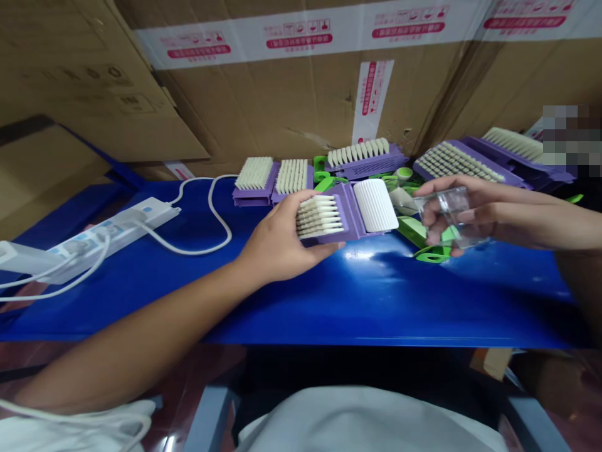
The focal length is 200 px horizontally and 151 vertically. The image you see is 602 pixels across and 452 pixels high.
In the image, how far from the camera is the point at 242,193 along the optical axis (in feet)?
1.174

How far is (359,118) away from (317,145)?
9.3 centimetres

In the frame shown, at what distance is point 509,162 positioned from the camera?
269mm

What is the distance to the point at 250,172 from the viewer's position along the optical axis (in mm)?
367

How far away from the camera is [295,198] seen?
0.701 feet

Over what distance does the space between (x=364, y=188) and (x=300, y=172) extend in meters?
0.209

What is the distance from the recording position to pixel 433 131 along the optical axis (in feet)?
1.134

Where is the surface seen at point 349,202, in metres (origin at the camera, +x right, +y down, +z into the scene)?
(0.045, -0.029, 0.182)

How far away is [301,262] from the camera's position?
203 mm

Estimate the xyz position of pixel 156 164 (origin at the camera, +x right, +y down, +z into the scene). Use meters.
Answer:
(-0.316, -0.178, 0.453)

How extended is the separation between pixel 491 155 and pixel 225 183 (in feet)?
1.596

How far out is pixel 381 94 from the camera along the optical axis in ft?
0.985

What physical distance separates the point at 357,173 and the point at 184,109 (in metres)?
0.326

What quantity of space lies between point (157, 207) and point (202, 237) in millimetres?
109

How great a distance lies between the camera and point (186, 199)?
1.427 feet

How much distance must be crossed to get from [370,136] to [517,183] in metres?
0.245

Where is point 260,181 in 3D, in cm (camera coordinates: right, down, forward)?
(-7.1, -10.5, 35.5)

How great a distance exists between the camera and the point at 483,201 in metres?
0.173
